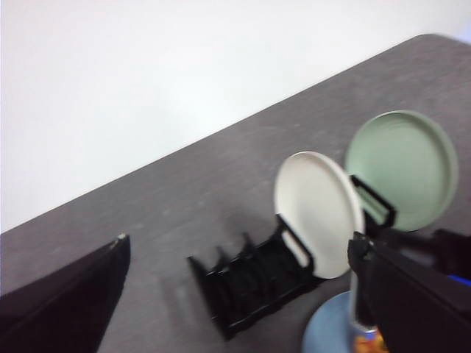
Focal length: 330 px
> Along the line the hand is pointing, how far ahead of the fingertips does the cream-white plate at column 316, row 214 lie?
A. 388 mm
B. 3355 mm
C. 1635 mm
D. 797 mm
A. 388 mm
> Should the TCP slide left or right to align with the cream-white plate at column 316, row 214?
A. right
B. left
A. right
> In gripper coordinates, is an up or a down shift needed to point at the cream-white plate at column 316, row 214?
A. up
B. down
B. down
